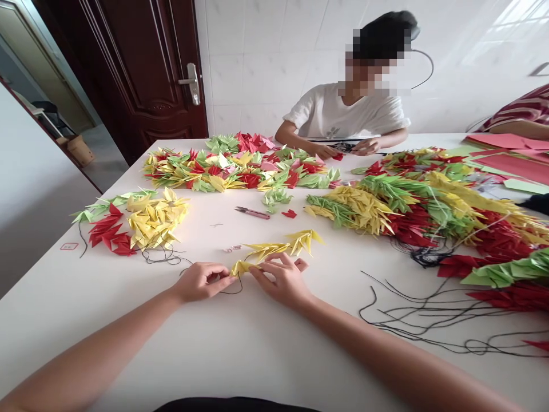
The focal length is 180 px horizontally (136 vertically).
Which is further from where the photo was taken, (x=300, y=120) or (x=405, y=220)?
(x=300, y=120)

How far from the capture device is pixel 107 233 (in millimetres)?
350

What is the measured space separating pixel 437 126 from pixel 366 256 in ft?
7.527

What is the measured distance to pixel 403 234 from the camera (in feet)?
1.693

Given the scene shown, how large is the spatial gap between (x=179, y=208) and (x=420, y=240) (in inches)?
22.98

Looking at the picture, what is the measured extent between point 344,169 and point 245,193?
459 millimetres

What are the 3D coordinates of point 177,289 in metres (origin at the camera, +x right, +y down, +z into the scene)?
(-0.162, 0.190, 0.273)

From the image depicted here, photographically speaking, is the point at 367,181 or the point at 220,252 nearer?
the point at 220,252

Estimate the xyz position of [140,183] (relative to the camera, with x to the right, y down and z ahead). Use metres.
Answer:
(-0.493, -0.114, 0.567)

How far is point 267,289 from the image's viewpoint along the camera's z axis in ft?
1.072

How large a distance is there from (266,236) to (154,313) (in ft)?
0.987

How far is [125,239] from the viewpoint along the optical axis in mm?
356

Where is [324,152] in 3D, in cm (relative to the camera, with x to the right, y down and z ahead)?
(19.0, -28.8, 83.2)

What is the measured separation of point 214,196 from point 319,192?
32.5 centimetres

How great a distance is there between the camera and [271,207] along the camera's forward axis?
0.539 m

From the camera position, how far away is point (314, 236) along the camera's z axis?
45.9 centimetres

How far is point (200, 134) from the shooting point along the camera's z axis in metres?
1.681

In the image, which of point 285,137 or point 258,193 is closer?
point 258,193

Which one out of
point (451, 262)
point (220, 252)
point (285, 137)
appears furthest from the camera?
point (285, 137)

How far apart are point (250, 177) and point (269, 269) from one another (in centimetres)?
40.5

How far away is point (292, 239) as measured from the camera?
450 mm

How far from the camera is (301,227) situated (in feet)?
1.688

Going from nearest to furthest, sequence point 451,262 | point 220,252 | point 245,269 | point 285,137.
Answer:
point 245,269, point 220,252, point 451,262, point 285,137
